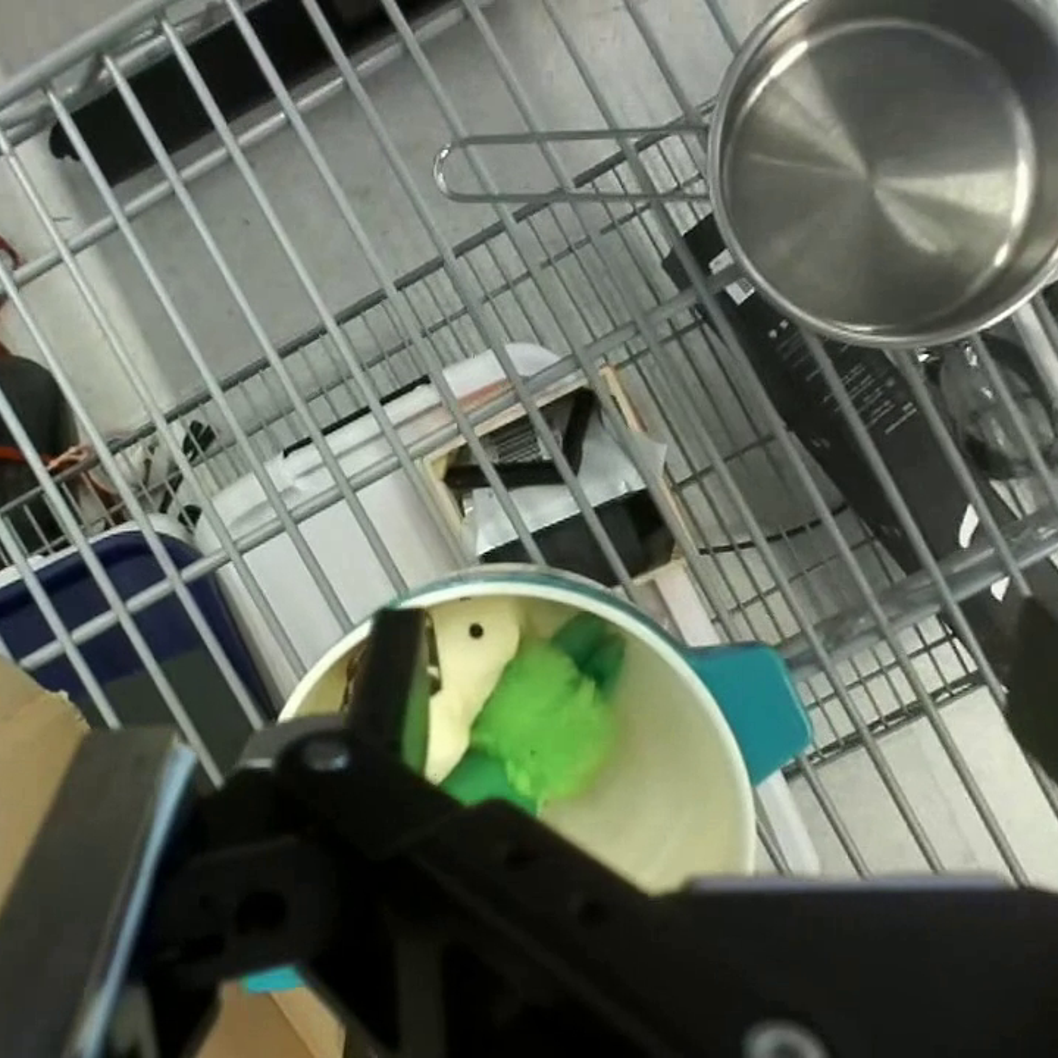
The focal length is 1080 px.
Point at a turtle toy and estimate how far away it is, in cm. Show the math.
Position in the image: (544, 719)
Opposite edges: (492, 688), (606, 754)
Span in the image = √((606 − 492)² + (754 − 688)²) = 132 px
Physical span ≈ 3.6 cm
Depth = focal length × physical span ÷ span in the image = 1080 × 3.6 ÷ 132 = 29.5 cm
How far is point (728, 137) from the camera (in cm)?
29.5
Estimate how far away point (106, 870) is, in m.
0.095
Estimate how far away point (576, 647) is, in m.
0.290
